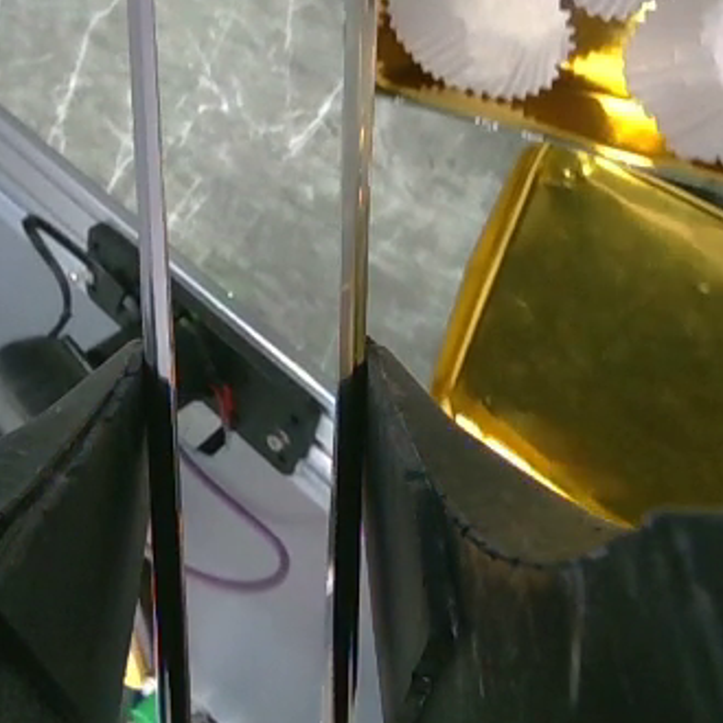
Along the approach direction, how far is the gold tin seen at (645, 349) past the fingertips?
10.4cm
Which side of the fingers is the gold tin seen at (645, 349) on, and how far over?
14.3cm right
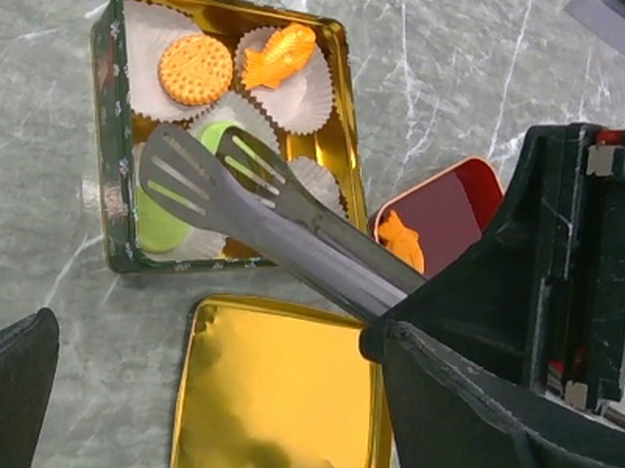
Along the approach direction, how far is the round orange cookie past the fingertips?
26.9cm
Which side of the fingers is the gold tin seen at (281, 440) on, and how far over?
3.2cm right
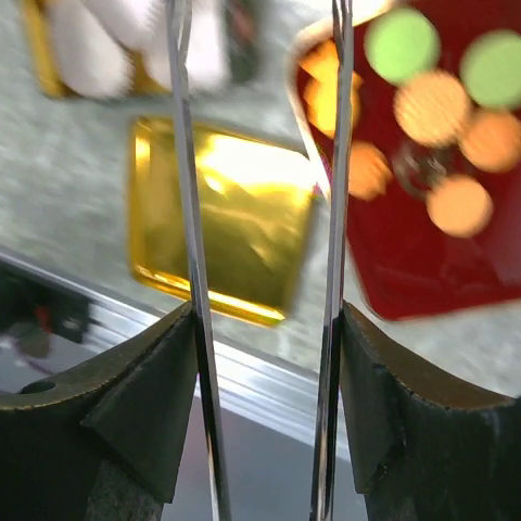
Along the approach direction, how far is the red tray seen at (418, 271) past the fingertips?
14.2cm
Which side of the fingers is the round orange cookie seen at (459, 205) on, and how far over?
13.8cm right
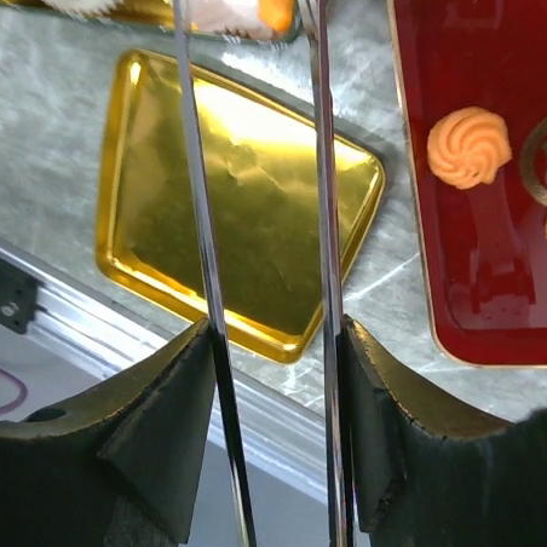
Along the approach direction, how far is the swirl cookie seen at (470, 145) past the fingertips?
12.2cm
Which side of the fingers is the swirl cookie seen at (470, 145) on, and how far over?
9.3cm right
